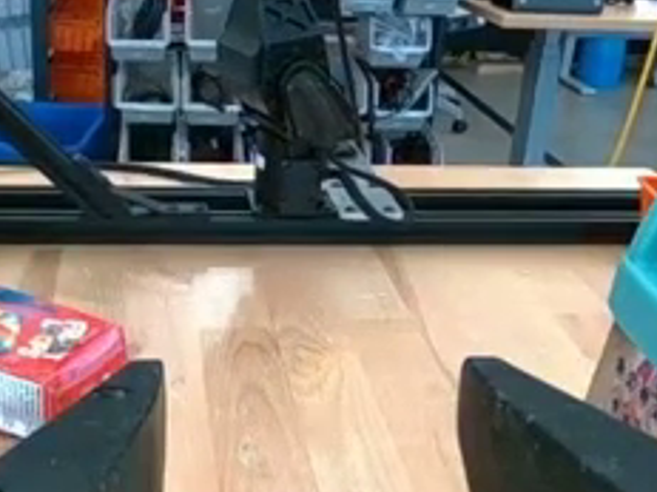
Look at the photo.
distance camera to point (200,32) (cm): 236.5
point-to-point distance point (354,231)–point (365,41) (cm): 160.5
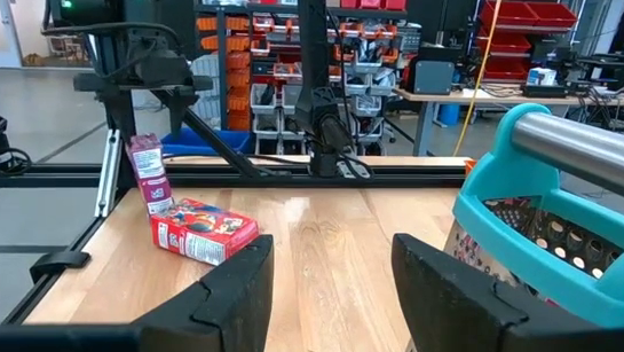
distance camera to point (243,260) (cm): 8.4
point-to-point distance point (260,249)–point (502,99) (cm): 247.6
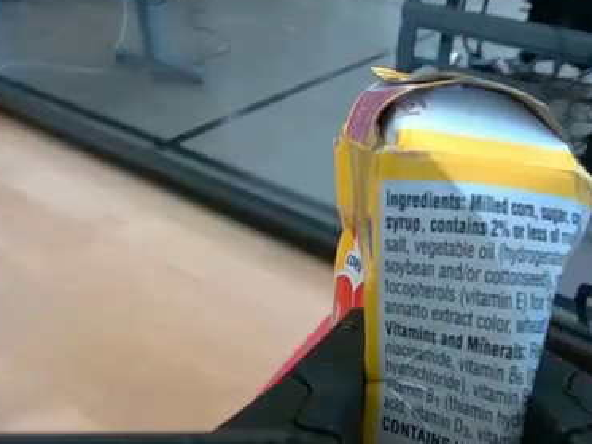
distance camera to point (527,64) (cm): 258.4
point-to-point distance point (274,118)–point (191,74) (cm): 74.8
